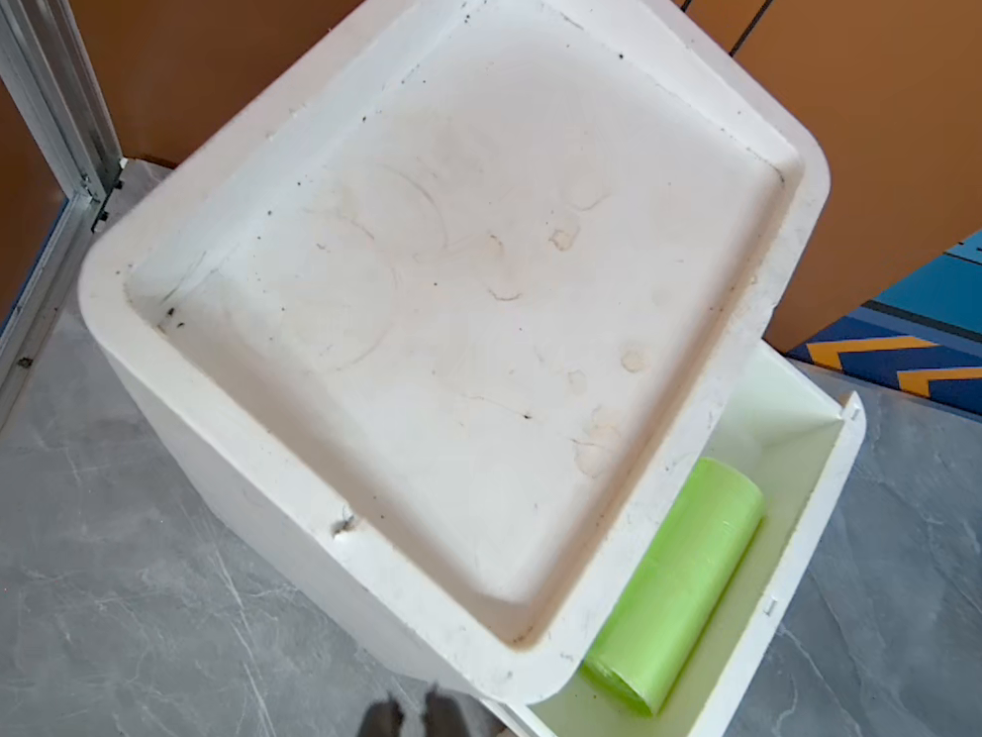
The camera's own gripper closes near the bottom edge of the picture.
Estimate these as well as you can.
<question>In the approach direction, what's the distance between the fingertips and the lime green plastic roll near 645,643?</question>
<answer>180 mm</answer>
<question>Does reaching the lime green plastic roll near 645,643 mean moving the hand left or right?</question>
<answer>right</answer>
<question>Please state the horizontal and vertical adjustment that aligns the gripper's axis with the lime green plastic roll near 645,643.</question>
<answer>right by 115 mm, then down by 189 mm</answer>
